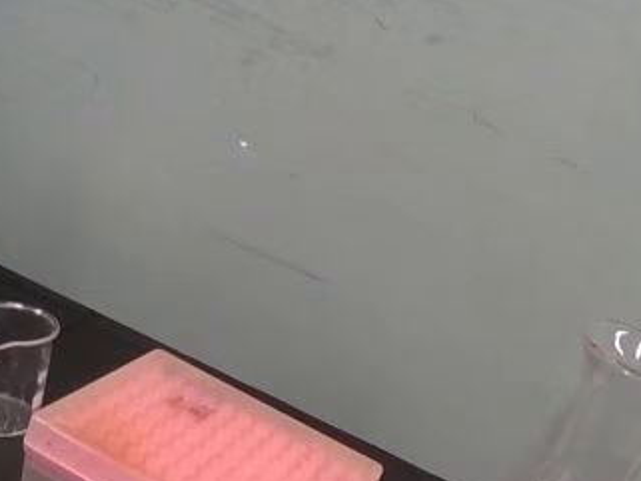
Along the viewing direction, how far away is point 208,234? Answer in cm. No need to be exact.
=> ~74 centimetres
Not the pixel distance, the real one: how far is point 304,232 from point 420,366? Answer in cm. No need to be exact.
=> ~16 centimetres
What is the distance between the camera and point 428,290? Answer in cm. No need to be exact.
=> ~68 centimetres
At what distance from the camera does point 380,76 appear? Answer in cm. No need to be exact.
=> ~65 centimetres
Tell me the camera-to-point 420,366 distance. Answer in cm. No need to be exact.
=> ~69 centimetres
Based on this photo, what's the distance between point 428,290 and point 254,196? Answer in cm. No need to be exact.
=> ~18 centimetres
